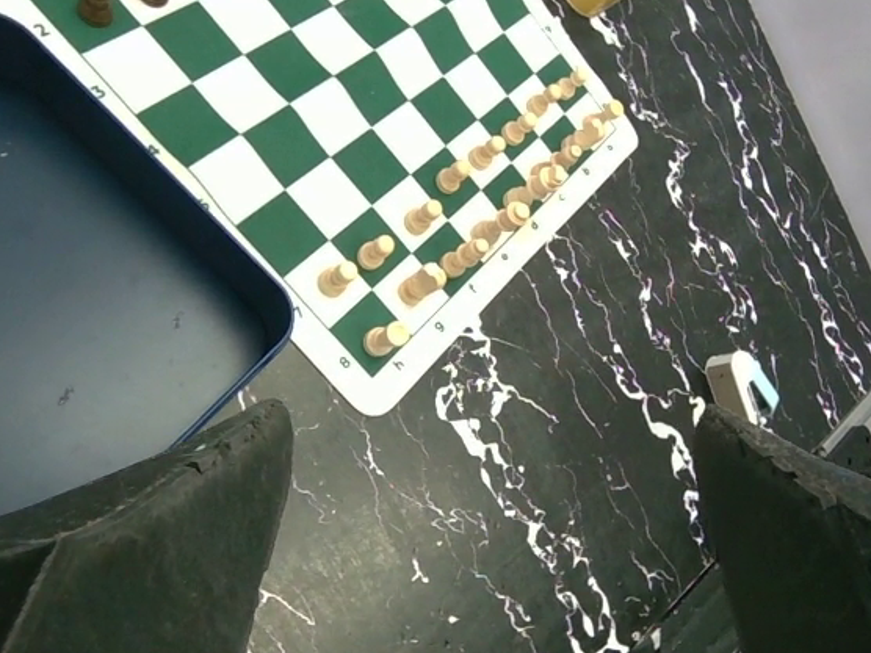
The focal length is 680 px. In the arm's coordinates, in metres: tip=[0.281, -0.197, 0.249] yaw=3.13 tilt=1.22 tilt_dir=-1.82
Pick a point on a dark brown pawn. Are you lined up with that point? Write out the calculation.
Dark brown pawn: at (96, 0)
Going straight down, the gripper lands at: (234, 475)
Gap right in the image ≈ -0.096 m
Gap up in the image ≈ 0.225 m
Image right, in the arm's axes = (cos(yaw), sin(yaw)) = (cos(3.13), sin(3.13)) = (-1.000, 0.012)
Image up, in the arm's axes = (-sin(yaw), cos(yaw)) = (-0.012, -1.000)
Move = gap right × image right + gap up × image up = -0.096 × (-1.000, 0.012) + 0.225 × (-0.012, -1.000) = (0.093, -0.226) m
Target = tip + move = (0.281, -0.197) + (0.093, -0.226) = (0.374, -0.423) m
Distance to move = √(0.093² + (-0.226)²) = 0.244 m
Lined up (within 0.02 m)? 0.244 ≥ 0.02, so no
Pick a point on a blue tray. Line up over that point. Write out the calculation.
Blue tray: at (68, 313)
Going straight down, the gripper lands at: (234, 475)
Gap right in the image ≈ -0.083 m
Gap up in the image ≈ 0.069 m
Image right, in the arm's axes = (cos(yaw), sin(yaw)) = (cos(3.13), sin(3.13)) = (-1.000, 0.012)
Image up, in the arm's axes = (-sin(yaw), cos(yaw)) = (-0.012, -1.000)
Move = gap right × image right + gap up × image up = -0.083 × (-1.000, 0.012) + 0.069 × (-0.012, -1.000) = (0.082, -0.070) m
Target = tip + move = (0.281, -0.197) + (0.082, -0.070) = (0.363, -0.267) m
Distance to move = √(0.082² + (-0.070)²) = 0.108 m
Lined up before moving (within 0.02 m)? 0.108 ≥ 0.02, so no
